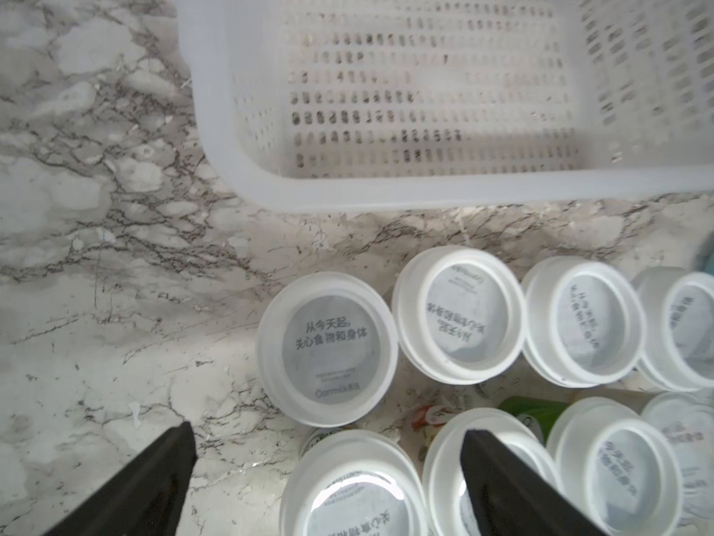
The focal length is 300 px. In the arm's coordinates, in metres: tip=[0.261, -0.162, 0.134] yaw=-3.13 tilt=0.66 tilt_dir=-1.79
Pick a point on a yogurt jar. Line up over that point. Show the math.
Yogurt jar: at (327, 333)
Going straight down, the gripper lands at: (308, 404)
Error right in the picture: about 0.010 m
Error up in the picture: about 0.031 m
Picture right, in the arm's axes = (cos(yaw), sin(yaw)) = (cos(-3.13), sin(-3.13)) = (-1.000, -0.012)
Picture up, in the arm's axes = (-sin(yaw), cos(yaw)) = (0.012, -1.000)
Move = error right * picture right + error up * picture up = 0.010 * (-1.000, -0.012) + 0.031 * (0.012, -1.000) = (-0.010, -0.031) m
Target = tip + move = (0.261, -0.162) + (-0.010, -0.031) = (0.251, -0.193) m
Length of the move = sqrt((-0.010)^2 + (-0.031)^2) = 0.033 m
Lined up before moving (within 0.02 m)? 0.033 >= 0.02, so no
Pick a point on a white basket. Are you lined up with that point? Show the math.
White basket: at (365, 103)
Going straight down, the gripper lands at: (308, 404)
Error right in the picture: about 0.052 m
Error up in the picture: about 0.201 m
Picture right, in the arm's axes = (cos(yaw), sin(yaw)) = (cos(-3.13), sin(-3.13)) = (-1.000, -0.012)
Picture up, in the arm's axes = (-sin(yaw), cos(yaw)) = (0.012, -1.000)
Move = error right * picture right + error up * picture up = 0.052 * (-1.000, -0.012) + 0.201 * (0.012, -1.000) = (-0.050, -0.202) m
Target = tip + move = (0.261, -0.162) + (-0.050, -0.202) = (0.211, -0.364) m
Length of the move = sqrt((-0.050)^2 + (-0.202)^2) = 0.208 m
Lined up (within 0.02 m)? 0.208 >= 0.02, so no
